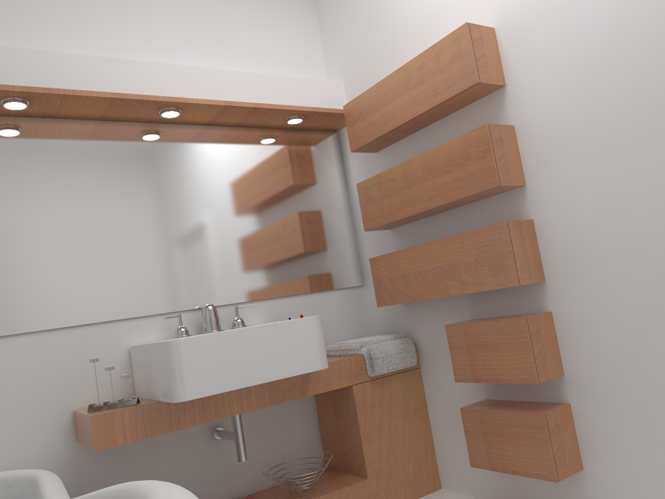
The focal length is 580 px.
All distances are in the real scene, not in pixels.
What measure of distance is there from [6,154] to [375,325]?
1.92 meters

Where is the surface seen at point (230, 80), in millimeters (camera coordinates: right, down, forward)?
(-498, -820, 2803)

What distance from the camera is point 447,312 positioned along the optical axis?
267 cm

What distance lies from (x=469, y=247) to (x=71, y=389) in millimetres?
1697

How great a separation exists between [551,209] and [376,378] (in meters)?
1.11

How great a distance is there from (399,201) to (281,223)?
2.18ft

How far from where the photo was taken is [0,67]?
2253mm

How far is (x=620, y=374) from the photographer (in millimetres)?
1999

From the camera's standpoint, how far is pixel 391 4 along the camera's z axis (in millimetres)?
2821

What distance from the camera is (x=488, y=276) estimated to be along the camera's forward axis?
224 centimetres

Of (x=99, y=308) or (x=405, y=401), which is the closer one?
(x=99, y=308)

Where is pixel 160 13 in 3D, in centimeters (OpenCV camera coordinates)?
(-84, -115, 282)

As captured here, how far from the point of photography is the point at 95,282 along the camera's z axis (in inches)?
95.5

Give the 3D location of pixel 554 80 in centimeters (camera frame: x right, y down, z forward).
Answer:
(82, -62, 212)

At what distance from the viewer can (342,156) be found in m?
3.26

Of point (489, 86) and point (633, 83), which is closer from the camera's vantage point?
point (633, 83)

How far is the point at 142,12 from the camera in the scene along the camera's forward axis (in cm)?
277

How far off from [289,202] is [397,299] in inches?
30.8

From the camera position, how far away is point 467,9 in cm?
243

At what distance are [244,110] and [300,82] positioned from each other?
46cm

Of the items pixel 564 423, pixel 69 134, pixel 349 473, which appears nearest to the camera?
pixel 564 423

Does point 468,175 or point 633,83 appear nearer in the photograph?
point 633,83

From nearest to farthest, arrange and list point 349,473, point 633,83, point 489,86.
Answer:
1. point 633,83
2. point 489,86
3. point 349,473
